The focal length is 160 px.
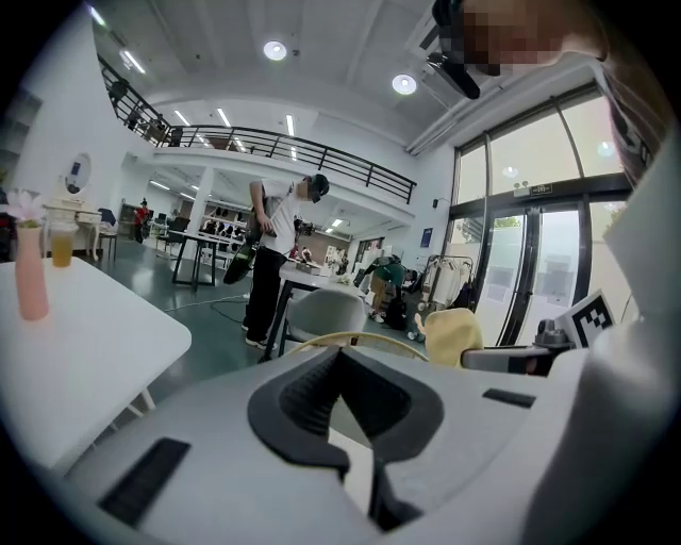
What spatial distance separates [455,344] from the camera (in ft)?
0.550

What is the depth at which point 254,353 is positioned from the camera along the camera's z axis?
1.144m

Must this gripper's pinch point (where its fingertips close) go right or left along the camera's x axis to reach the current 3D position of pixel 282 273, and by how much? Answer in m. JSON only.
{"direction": "left", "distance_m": 0.397}

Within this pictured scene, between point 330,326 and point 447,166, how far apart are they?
4.329 metres

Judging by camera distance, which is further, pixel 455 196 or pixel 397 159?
pixel 397 159

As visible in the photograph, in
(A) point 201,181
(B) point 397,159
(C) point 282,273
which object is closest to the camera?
(C) point 282,273

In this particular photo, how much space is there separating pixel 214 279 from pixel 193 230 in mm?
1772

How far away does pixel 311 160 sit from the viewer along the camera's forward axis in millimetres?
3441

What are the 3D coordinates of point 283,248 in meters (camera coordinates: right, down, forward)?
(-0.431, -0.171, 1.216)

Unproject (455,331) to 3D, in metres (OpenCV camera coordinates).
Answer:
(0.152, 0.079, 0.171)

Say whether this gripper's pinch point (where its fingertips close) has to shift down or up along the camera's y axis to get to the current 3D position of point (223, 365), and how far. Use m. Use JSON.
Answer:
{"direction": "down", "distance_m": 0.627}

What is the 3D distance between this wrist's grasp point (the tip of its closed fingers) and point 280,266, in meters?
1.233

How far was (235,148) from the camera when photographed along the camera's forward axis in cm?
307.6

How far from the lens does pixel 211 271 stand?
2.757 m

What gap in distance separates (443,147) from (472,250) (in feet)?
9.486

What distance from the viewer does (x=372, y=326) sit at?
2529 mm

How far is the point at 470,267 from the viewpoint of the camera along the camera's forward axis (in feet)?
6.870

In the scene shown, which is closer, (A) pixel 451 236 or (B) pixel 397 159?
(A) pixel 451 236

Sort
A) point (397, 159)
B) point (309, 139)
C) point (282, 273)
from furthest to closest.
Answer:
point (397, 159)
point (309, 139)
point (282, 273)

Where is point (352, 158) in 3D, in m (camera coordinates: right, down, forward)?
(0.373, -2.870, 3.584)

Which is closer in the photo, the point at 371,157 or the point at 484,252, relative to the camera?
the point at 484,252

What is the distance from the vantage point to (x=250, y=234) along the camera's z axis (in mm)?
1132

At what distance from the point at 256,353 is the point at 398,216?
4.071 m

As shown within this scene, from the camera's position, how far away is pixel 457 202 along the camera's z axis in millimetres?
2943

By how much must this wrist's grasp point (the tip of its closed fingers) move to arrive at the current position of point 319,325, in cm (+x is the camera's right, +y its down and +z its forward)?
(-9.9, 21.9, 65.1)

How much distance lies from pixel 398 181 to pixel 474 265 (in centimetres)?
293.0

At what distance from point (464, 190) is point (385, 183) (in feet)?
6.355
